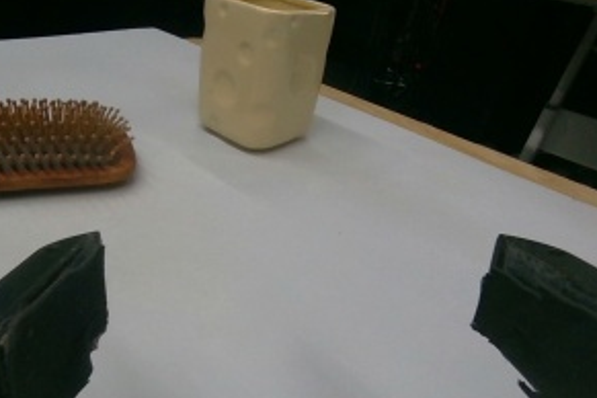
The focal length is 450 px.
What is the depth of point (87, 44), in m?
0.573
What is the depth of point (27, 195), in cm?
28.3
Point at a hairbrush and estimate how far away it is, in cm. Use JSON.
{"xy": [9, 148], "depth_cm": 27.4}
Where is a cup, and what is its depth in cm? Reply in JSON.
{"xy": [261, 66], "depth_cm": 32.4}
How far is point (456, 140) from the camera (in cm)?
50.8
